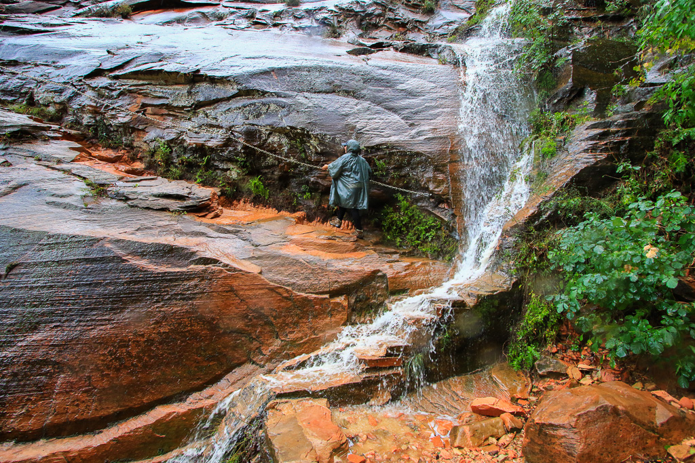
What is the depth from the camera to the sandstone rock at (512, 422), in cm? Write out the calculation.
Edges: (500, 415), (520, 431)
Actual size parallel to the image plane ≈ 30.6 cm
Size in pixels = √((520 - 500)² + (431 - 415)²) = 26 px
Focal length ≈ 360 px
Distance = focal length × actual size / size in pixels = 360 × 30.6 / 26 = 423.7 cm
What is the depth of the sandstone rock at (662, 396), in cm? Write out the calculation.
Edges: (650, 391), (678, 403)
Actual size parallel to the image plane ≈ 35.1 cm
Size in pixels = √((678 - 650)² + (403 - 391)²) = 30 px
Distance = focal length × actual size / size in pixels = 360 × 35.1 / 30 = 421.2 cm
